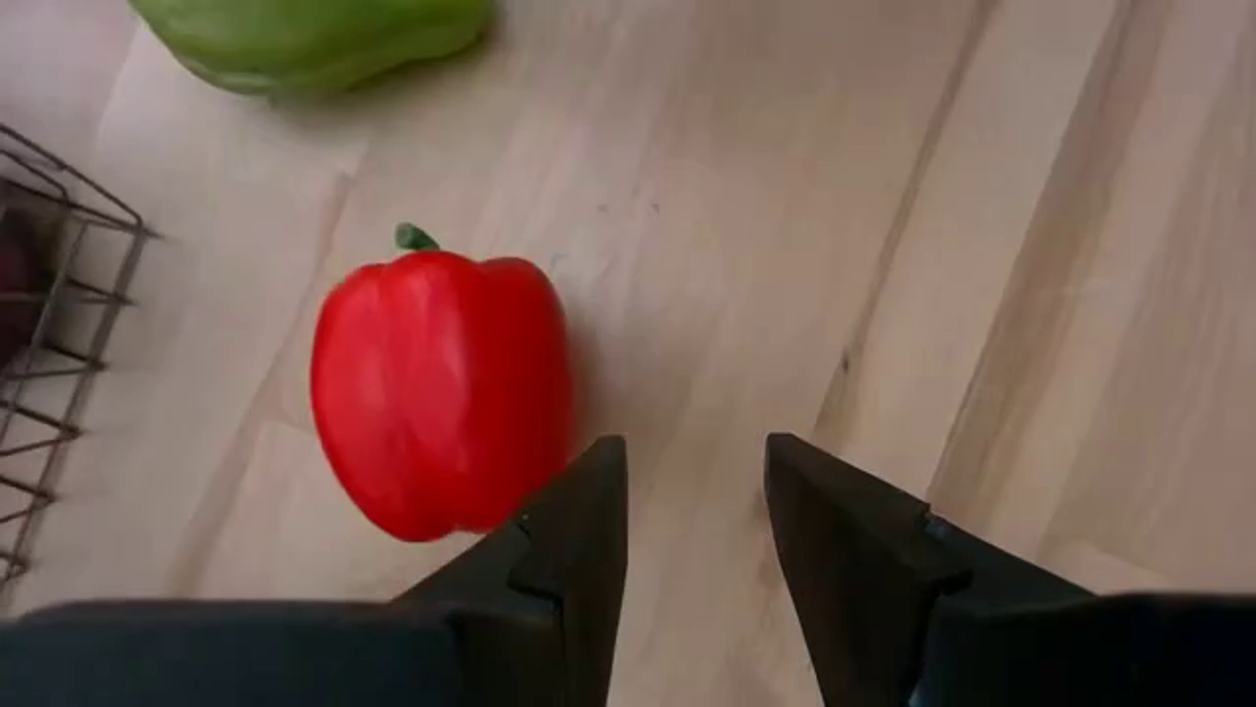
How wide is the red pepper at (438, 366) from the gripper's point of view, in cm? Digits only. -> 6.8
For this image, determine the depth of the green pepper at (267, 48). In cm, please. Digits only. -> 18.6
